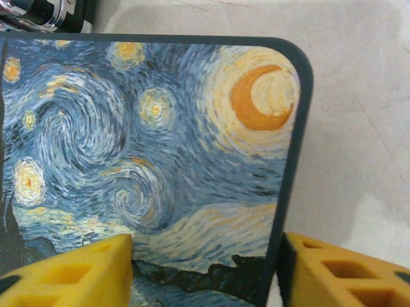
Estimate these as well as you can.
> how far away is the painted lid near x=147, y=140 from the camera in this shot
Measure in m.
0.089
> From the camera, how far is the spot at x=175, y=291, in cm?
8.5
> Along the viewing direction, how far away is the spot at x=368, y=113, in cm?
12.7
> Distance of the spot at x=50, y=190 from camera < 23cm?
Yes
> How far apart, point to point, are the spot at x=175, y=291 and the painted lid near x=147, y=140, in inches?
2.1
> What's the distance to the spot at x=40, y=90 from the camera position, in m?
0.109
